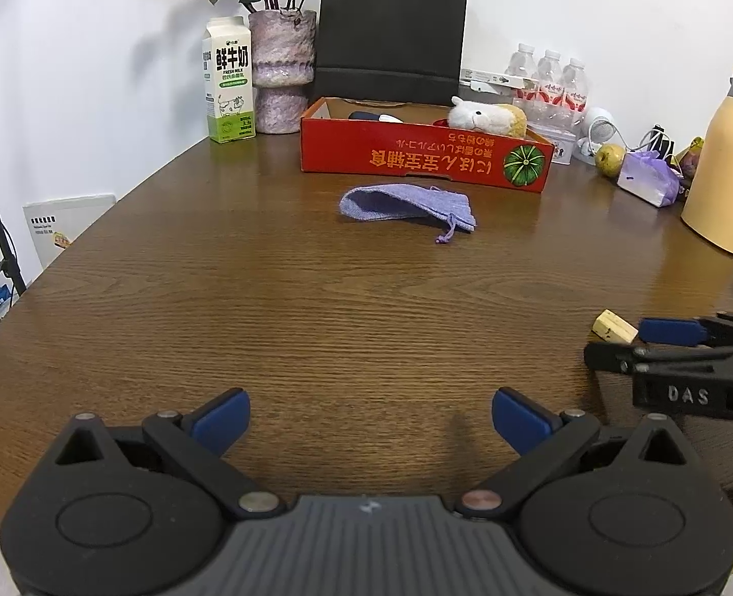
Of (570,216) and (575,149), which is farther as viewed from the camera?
(575,149)

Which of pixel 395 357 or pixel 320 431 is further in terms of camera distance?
pixel 395 357

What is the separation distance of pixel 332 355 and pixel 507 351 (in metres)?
0.106

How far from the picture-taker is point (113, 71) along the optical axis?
63.0 cm

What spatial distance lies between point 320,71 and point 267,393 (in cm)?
59.5

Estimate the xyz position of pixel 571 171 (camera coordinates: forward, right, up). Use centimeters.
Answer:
(60.5, 38.0, 23.6)

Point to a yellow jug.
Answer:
[730, 161]

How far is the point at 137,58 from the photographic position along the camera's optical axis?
0.622 meters

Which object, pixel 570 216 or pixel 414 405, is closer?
pixel 414 405

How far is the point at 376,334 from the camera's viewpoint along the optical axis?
229mm

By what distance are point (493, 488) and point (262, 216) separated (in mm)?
338

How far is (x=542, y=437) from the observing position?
0.097 m

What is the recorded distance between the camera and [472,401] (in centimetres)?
19.1

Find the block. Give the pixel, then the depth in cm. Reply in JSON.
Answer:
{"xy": [614, 326], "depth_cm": 22.6}

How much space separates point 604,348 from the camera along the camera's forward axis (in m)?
0.185

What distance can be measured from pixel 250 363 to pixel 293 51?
1.910ft

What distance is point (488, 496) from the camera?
60mm

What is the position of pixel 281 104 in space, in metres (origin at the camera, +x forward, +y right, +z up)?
(0.617, -0.155, 0.351)

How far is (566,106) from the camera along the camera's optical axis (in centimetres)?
64.3
